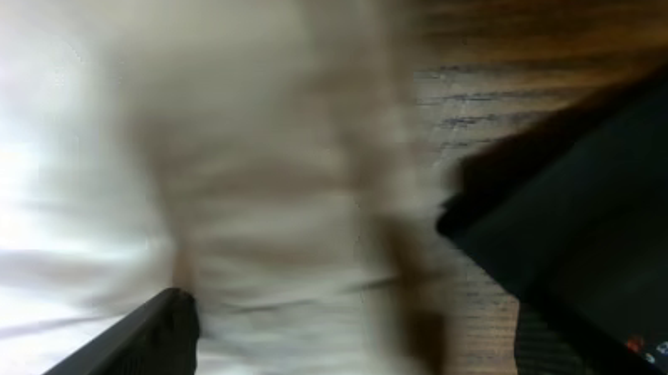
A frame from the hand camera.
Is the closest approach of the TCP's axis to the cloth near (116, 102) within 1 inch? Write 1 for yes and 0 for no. 0
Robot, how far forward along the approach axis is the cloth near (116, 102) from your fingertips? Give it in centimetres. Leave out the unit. 1.0
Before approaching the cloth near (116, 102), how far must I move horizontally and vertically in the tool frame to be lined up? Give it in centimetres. 3.9 left, 3.6 up
